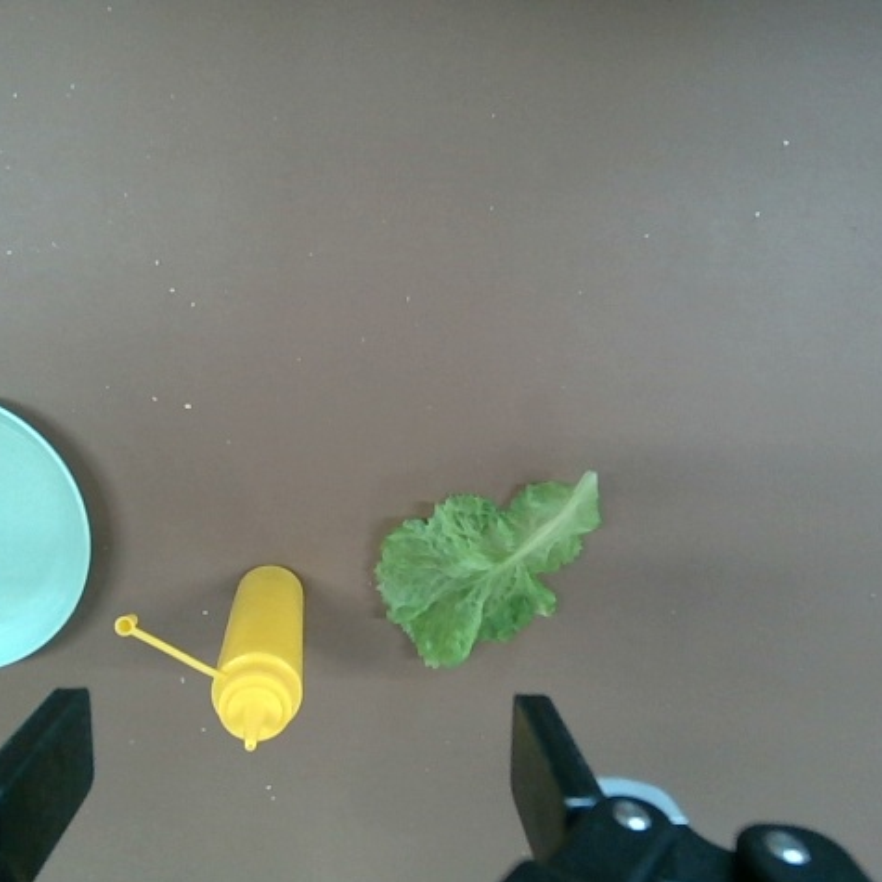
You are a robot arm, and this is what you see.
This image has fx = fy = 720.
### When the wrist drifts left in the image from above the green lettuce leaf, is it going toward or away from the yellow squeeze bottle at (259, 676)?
Toward.

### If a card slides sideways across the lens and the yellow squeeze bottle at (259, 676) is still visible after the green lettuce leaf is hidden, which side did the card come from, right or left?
Right.

